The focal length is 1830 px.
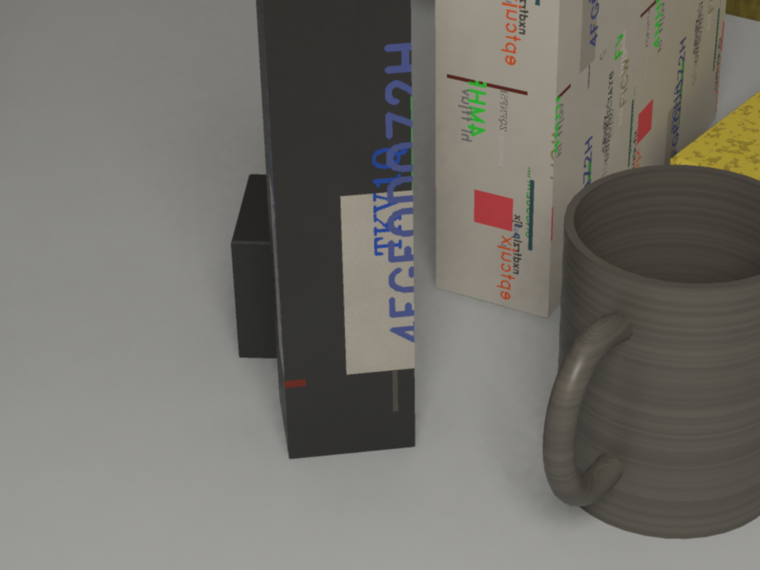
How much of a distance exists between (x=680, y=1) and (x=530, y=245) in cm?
13.9

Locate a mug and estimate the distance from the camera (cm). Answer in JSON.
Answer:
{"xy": [660, 353], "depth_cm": 56.6}

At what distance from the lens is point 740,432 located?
23.00 inches

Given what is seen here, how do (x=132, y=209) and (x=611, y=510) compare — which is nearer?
(x=611, y=510)

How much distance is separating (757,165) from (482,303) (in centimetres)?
13.5

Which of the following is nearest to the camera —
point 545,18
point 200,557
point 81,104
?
point 200,557

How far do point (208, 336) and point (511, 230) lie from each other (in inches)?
4.90

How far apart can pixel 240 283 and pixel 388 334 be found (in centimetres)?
8.2

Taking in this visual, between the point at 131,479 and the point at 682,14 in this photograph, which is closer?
the point at 131,479

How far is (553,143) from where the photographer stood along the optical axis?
0.674 metres

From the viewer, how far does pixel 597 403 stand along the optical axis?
590mm

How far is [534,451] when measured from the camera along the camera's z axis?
0.645m

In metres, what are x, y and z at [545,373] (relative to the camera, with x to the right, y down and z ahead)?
(0.062, 0.033, 0.685)

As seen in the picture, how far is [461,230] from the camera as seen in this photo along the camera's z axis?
0.715m

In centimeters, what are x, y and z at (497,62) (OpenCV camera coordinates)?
(4.3, -8.1, 66.8)

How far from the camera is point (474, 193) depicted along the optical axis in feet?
2.305

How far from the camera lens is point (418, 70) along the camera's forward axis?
0.906 meters

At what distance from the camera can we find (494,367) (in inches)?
27.13
